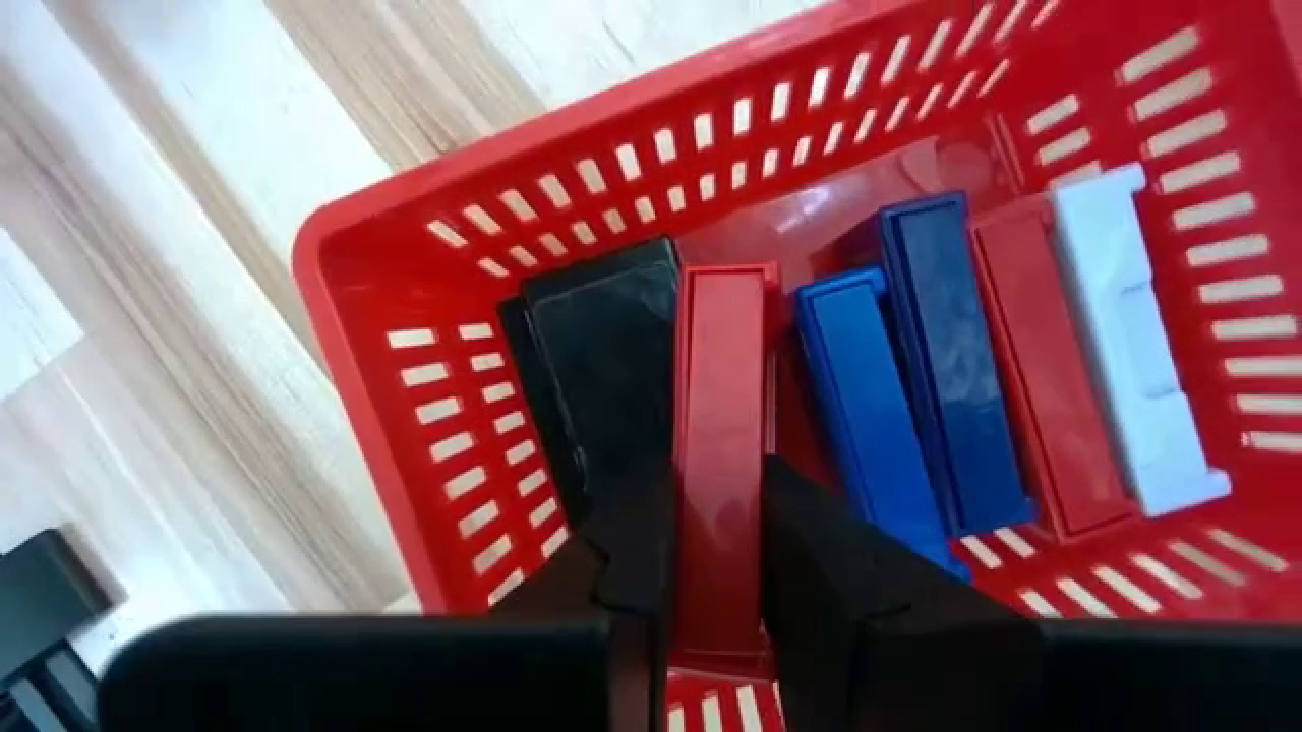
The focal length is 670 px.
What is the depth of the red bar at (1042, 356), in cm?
12.1
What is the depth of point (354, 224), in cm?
10.1
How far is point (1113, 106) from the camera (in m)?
0.12
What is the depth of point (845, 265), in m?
0.15
